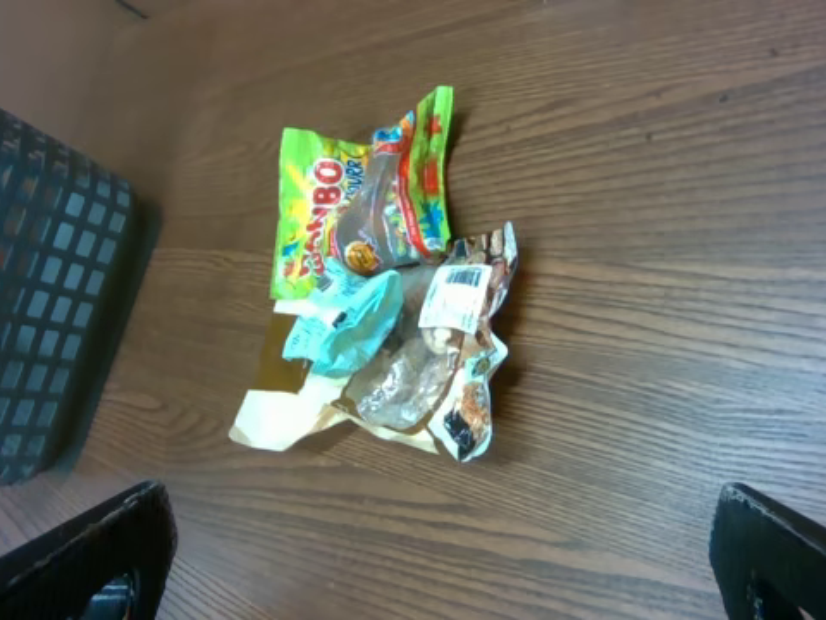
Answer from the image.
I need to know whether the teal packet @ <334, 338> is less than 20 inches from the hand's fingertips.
Yes.

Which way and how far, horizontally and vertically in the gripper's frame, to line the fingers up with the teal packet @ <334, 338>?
2.4 inches left / 3.0 inches down.

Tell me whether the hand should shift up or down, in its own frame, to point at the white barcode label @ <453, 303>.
Down.

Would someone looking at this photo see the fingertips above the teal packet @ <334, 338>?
No.

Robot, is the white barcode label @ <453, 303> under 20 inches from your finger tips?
Yes.

